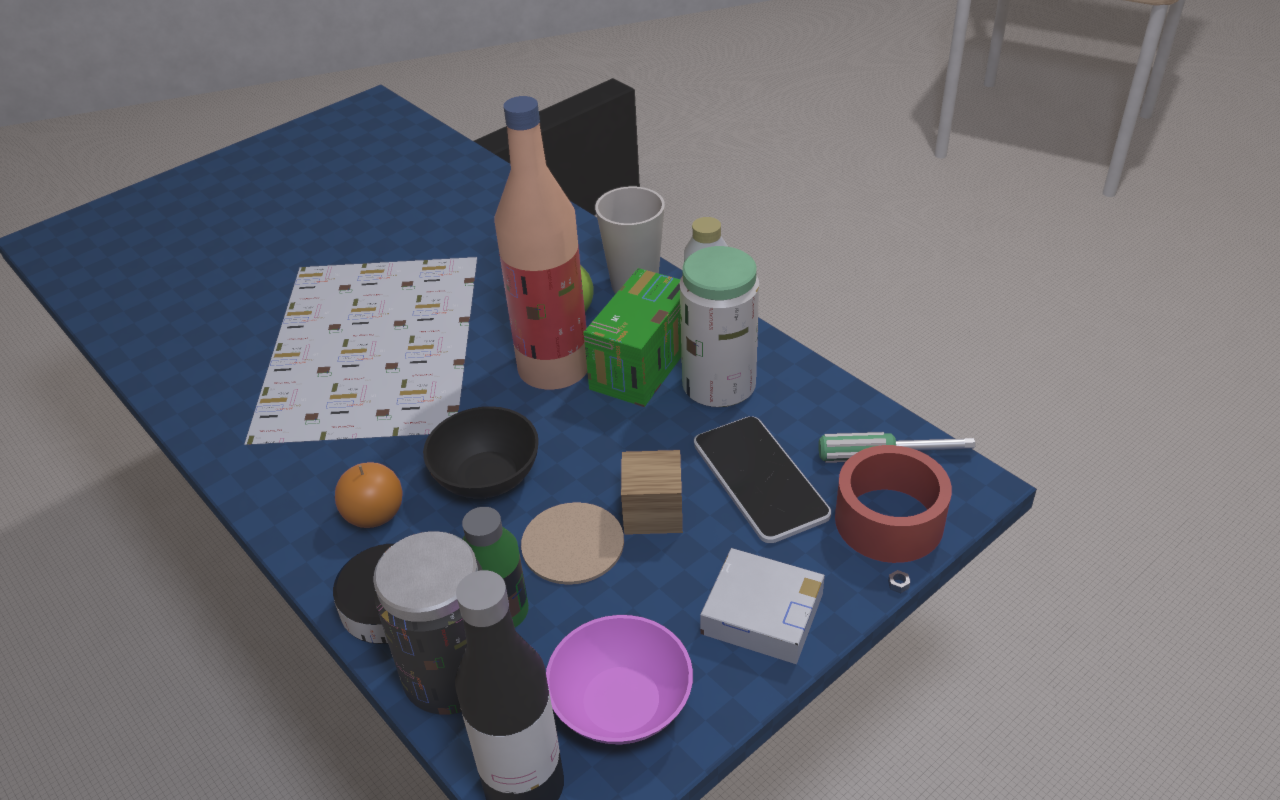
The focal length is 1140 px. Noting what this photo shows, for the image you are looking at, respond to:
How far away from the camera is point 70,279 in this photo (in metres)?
1.347

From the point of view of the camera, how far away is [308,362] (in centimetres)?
121.5

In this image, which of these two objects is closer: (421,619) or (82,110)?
(421,619)

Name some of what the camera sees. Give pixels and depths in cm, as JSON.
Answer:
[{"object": "bowl", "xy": [619, 679], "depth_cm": 90.3}, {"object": "jar", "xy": [719, 325], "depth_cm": 105.7}]

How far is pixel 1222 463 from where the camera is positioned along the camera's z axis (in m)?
1.894

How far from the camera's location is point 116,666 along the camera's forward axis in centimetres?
169.3

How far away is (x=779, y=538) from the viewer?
100.1 centimetres

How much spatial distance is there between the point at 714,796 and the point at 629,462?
26.91 inches

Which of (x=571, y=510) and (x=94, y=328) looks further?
(x=94, y=328)

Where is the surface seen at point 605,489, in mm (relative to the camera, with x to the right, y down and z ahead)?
(-32, 83, 1060)

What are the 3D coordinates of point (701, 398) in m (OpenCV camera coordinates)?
(0.061, -0.001, 1.127)

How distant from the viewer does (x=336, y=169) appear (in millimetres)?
1506

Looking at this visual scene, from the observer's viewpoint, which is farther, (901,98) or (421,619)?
(901,98)

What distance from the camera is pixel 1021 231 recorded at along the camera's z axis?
2405mm

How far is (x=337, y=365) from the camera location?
1.209m

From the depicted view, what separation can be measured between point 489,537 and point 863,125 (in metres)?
2.134

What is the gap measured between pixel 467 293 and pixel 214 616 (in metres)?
0.794

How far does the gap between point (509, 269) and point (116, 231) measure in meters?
0.637
